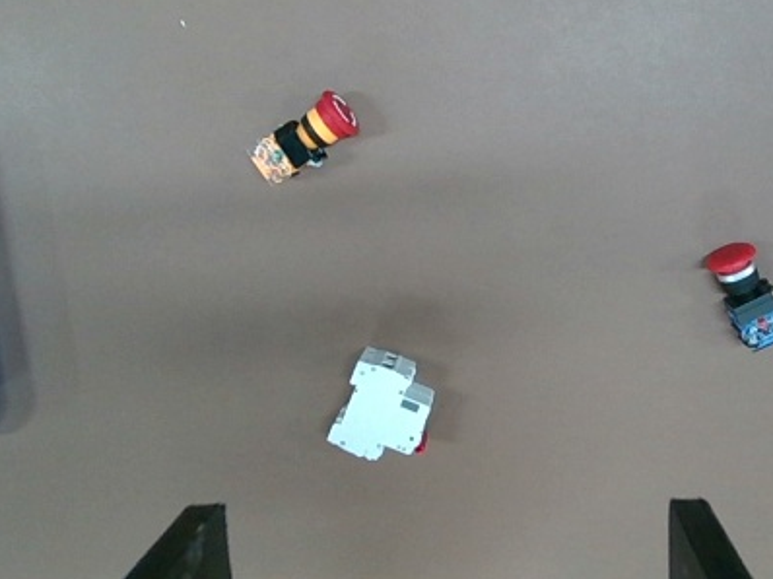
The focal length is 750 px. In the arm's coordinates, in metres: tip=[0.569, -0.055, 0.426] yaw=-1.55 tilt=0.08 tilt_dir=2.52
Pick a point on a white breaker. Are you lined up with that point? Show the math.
White breaker: at (387, 412)
Going straight down, the gripper lands at: (503, 220)
Offset right in the picture ≈ -0.091 m
Offset up in the picture ≈ -0.144 m
Picture right, in the arm's axes = (cos(yaw), sin(yaw)) = (cos(-1.55), sin(-1.55)) = (0.021, -1.000)
Picture up, in the arm's axes = (-sin(yaw), cos(yaw)) = (1.000, 0.021)
Move = offset right × picture right + offset up × picture up = -0.091 × (0.021, -1.000) + (-0.144) × (1.000, 0.021) = (-0.146, 0.088) m
Target = tip + move = (0.569, -0.055) + (-0.146, 0.088) = (0.423, 0.033) m
Length of the move = √((-0.146)² + 0.088²) = 0.170 m
Lined up (within 0.02 m)? 0.170 ≥ 0.02, so no
